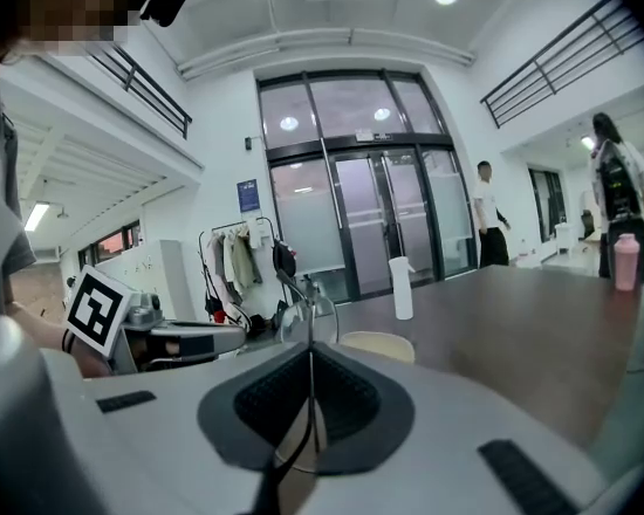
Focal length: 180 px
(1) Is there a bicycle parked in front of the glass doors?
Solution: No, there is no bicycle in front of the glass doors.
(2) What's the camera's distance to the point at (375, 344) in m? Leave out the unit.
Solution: 0.32
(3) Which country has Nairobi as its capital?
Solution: Kenya
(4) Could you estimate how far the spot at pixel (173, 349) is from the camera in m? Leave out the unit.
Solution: 0.12
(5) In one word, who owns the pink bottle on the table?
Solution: Unknown
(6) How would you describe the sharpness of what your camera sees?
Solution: The image is somewhat soft and lacks fine detail, especially in the background.
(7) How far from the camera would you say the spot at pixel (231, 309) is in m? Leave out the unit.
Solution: 1.98
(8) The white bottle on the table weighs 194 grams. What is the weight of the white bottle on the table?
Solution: The white bottle weighs 194 grams.
